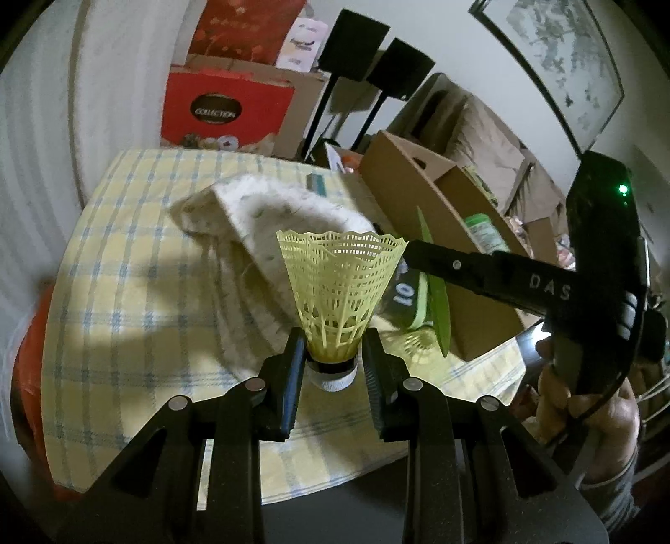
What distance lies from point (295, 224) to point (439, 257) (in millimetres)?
127

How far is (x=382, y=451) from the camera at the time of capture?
0.17 metres

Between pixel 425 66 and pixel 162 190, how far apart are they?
0.96 meters

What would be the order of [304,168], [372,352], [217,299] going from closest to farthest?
1. [372,352]
2. [217,299]
3. [304,168]

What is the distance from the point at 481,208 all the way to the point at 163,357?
55.5 centimetres

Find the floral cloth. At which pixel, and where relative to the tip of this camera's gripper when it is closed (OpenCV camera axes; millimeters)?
(272, 214), offset (-50, -83, 81)

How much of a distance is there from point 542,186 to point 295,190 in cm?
168.3

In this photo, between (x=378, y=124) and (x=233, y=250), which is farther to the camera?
(x=378, y=124)

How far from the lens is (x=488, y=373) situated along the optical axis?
27.5 centimetres

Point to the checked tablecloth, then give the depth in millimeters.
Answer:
[126, 285], 166 millimeters

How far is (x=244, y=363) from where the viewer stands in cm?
17.7

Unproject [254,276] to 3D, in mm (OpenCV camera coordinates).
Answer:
(-70, 5, 225)

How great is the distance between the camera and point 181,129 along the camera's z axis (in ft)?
1.48

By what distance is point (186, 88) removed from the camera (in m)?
0.37

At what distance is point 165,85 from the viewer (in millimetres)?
284

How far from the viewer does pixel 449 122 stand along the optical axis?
87.8cm

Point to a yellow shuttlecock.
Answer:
(339, 289)

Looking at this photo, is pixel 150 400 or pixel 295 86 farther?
pixel 295 86

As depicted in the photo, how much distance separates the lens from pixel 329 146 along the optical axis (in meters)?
0.73

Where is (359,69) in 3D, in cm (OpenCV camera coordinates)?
(8.3, -60.5, 59.9)
